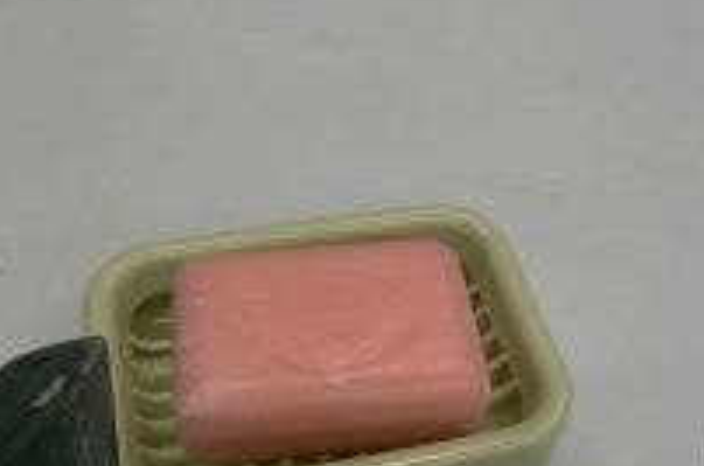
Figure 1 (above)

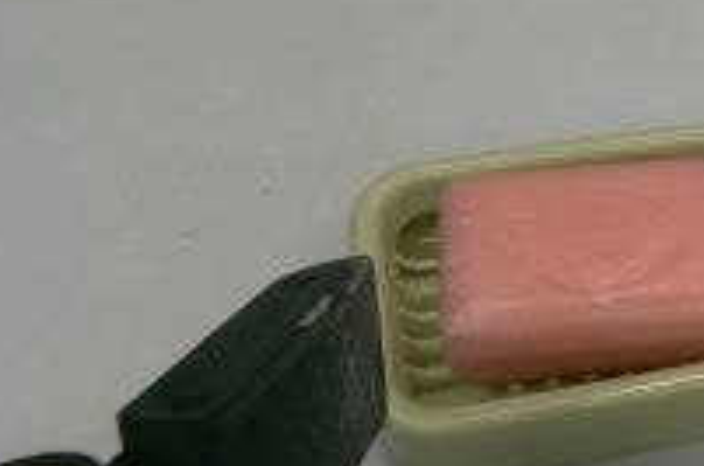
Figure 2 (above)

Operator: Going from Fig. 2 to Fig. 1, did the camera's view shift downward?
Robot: no
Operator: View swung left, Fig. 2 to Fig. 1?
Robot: no
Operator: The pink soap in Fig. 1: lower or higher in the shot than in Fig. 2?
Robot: lower
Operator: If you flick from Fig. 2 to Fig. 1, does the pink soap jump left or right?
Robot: left
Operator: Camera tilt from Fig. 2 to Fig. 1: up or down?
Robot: up
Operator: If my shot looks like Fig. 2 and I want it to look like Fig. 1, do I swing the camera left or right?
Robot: right
